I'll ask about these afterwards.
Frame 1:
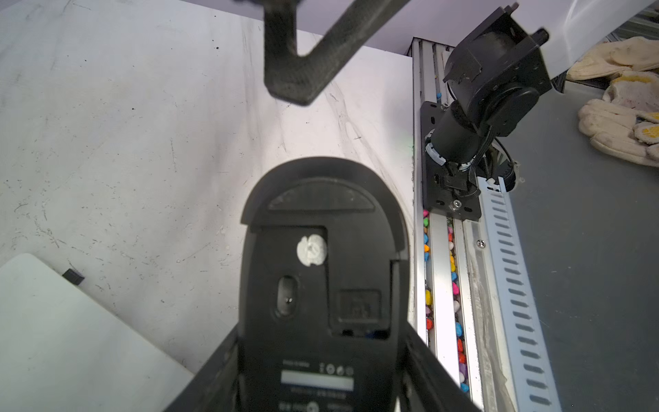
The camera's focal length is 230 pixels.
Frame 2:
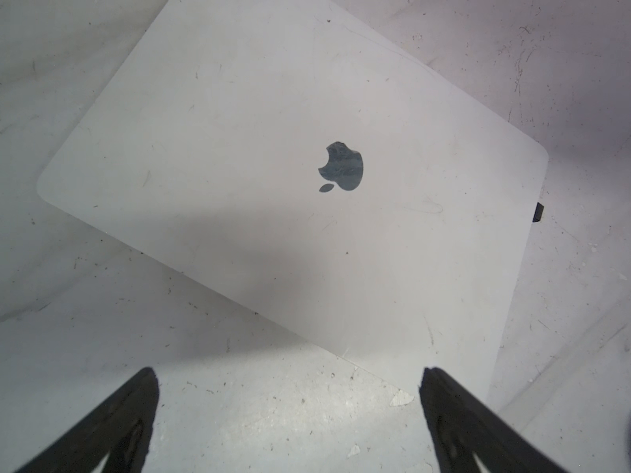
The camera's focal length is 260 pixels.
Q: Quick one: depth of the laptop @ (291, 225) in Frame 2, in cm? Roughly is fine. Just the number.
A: 17
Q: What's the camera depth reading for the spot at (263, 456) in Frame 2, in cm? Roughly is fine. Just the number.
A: 16
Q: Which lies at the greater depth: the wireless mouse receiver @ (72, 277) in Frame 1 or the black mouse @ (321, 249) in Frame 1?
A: wireless mouse receiver
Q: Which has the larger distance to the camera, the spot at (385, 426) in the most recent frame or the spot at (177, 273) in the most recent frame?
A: spot at (385, 426) in the most recent frame
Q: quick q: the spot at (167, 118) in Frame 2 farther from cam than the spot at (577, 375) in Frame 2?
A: no
